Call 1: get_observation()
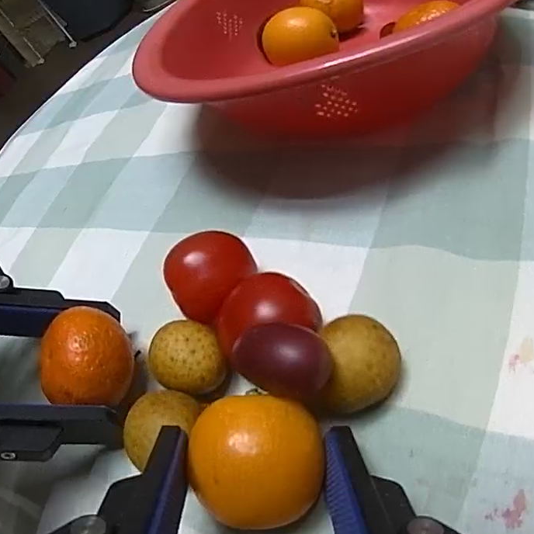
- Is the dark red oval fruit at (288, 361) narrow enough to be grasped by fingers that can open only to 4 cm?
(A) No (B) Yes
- B
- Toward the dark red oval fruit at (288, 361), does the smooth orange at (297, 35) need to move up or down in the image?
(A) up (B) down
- B
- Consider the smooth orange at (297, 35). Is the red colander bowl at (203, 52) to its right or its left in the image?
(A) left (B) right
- A
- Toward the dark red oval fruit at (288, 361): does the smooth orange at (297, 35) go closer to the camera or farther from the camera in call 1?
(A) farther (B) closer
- B
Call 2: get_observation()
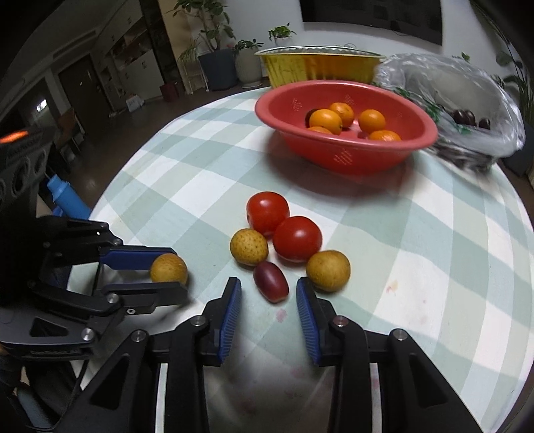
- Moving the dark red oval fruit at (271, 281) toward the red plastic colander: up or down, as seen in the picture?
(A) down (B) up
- B
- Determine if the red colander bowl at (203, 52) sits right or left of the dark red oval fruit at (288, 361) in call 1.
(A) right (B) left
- B
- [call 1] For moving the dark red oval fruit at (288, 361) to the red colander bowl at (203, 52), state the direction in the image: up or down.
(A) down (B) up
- B
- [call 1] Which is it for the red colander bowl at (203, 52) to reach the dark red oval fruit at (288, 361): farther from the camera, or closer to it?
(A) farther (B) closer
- B
